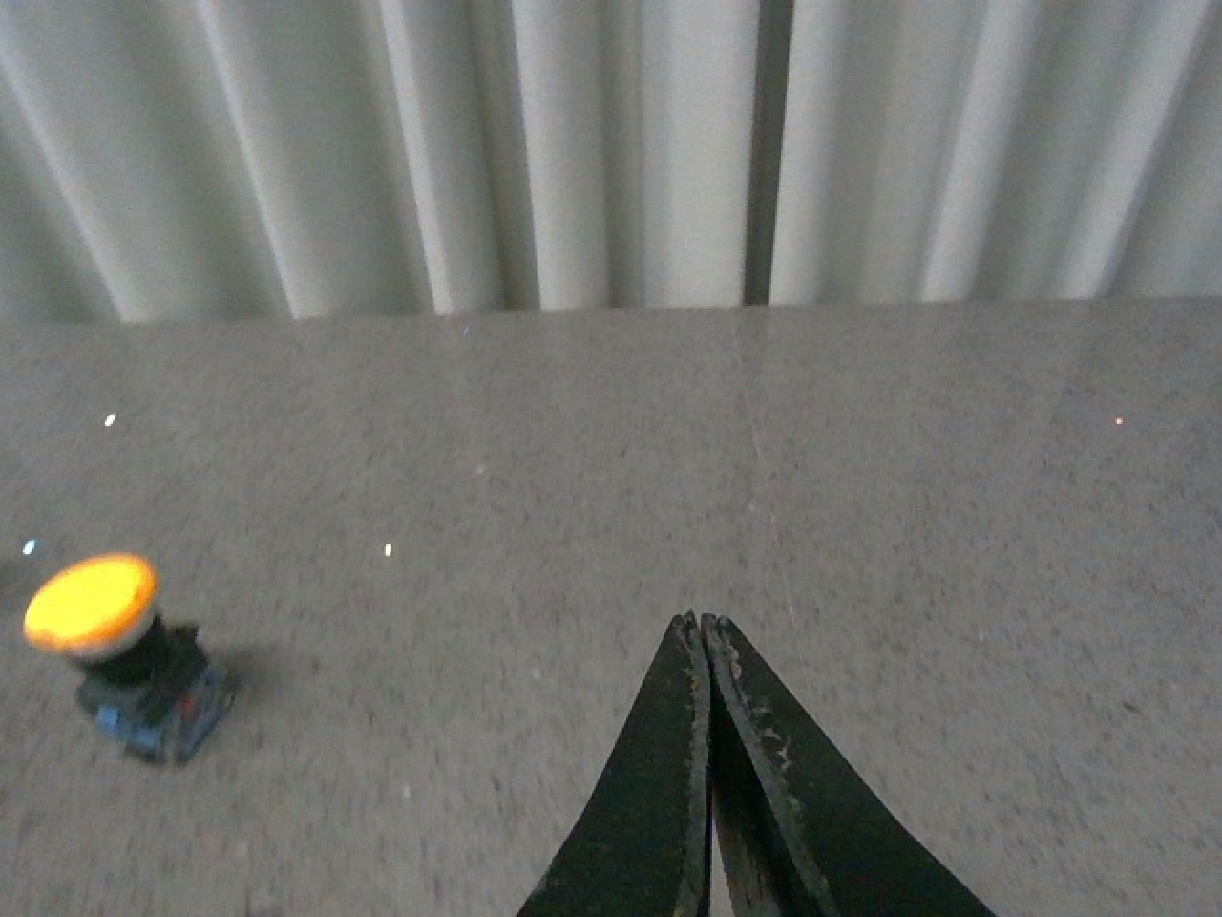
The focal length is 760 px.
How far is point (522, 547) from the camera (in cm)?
37.6
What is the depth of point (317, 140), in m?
0.537
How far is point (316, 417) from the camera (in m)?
0.478
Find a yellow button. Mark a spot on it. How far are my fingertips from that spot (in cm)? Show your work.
Where the fingertips would meet: pixel (671, 638), depth ≈ 10.0 cm
Yellow button: pixel (96, 600), depth ≈ 24.8 cm
Ahead = object depth - fingertip depth = 24.8 - 10.0 = 14.8 cm
Right of the fingertips ≈ -17.7 cm
Down from the fingertips ≈ 2.1 cm
Distance = √(ahead² + right² + down²) = √(14.8² + (-17.7)² + 2.1²) = 23.2 cm
